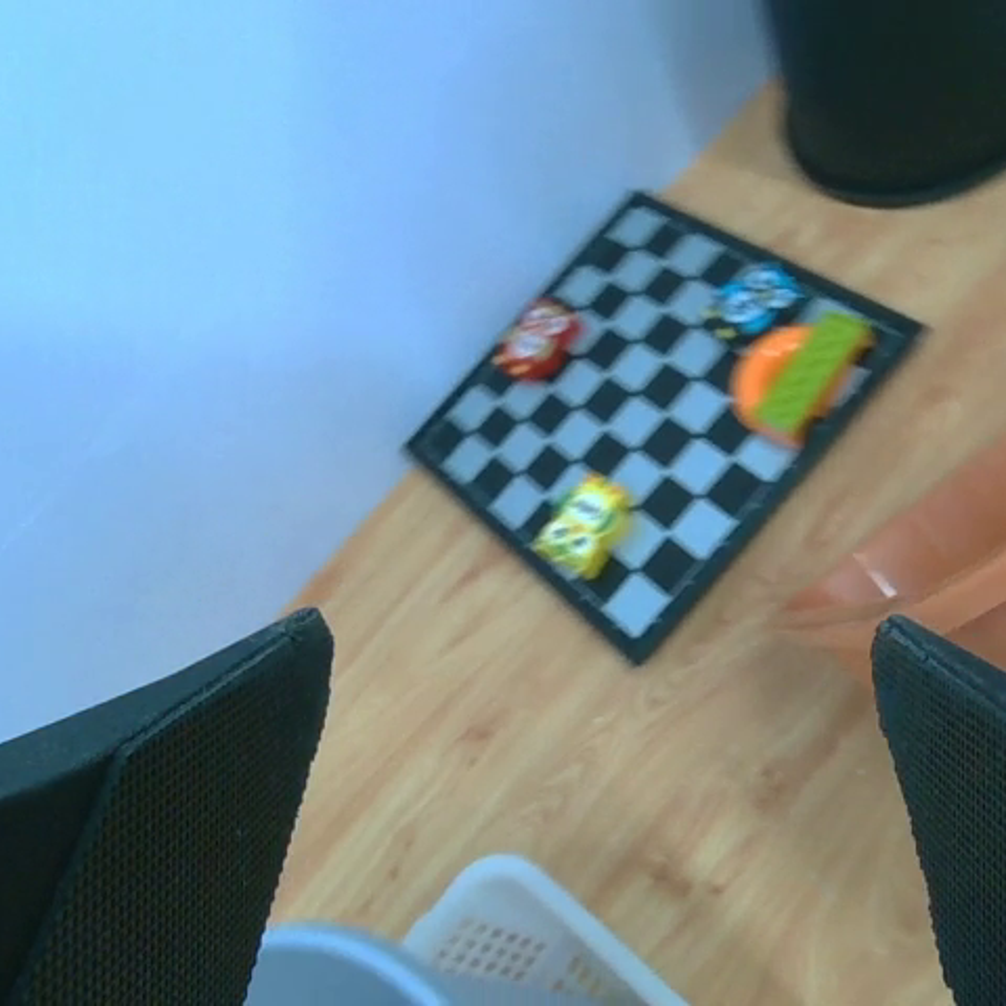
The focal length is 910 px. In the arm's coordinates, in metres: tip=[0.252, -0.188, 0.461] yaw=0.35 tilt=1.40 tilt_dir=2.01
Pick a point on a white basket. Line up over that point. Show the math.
White basket: pixel (504, 931)
Going straight down, the gripper lands at: (939, 901)
Error right in the picture: about -0.236 m
Error up in the picture: about -0.019 m
Picture right, in the arm's axes = (cos(yaw), sin(yaw)) = (cos(0.35), sin(0.35)) = (0.939, 0.343)
Picture up, in the arm's axes = (-sin(yaw), cos(yaw)) = (-0.343, 0.939)
Move = error right * picture right + error up * picture up = -0.236 * (0.939, 0.343) + (-0.019) * (-0.343, 0.939) = (-0.215, -0.099) m
Goal = tip + move = (0.252, -0.188) + (-0.215, -0.099) = (0.037, -0.287) m
Distance to move = sqrt((-0.215)^2 + (-0.099)^2) = 0.237 m
Lined up before moving (within 0.02 m)? 0.237 >= 0.02, so no
